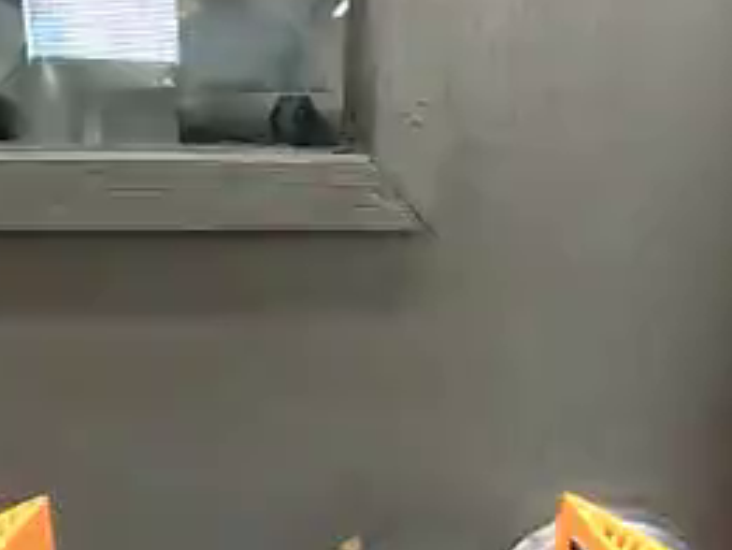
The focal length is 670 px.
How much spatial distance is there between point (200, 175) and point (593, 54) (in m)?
0.11

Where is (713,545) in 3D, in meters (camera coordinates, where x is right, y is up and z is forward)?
(0.118, -0.093, 0.232)

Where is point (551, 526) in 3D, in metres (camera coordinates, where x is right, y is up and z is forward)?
(0.060, -0.083, 0.219)

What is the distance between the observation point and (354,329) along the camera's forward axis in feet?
0.64

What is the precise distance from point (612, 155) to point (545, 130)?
22 millimetres

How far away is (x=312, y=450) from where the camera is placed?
0.659 ft

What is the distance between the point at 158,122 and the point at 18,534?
11.3 cm

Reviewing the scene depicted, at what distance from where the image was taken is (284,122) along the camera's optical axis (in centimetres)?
19.2

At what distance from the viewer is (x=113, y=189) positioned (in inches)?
6.58

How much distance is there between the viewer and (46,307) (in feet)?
0.59

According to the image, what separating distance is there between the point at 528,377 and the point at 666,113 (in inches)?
3.24

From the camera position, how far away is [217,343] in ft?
0.62

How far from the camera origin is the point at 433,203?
189mm

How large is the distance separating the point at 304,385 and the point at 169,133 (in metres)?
0.08

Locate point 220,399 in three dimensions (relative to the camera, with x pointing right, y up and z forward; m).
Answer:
(-0.043, -0.037, 0.193)

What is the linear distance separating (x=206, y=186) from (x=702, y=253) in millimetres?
145

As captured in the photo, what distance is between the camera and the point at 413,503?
210mm

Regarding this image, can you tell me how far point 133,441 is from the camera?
0.19m
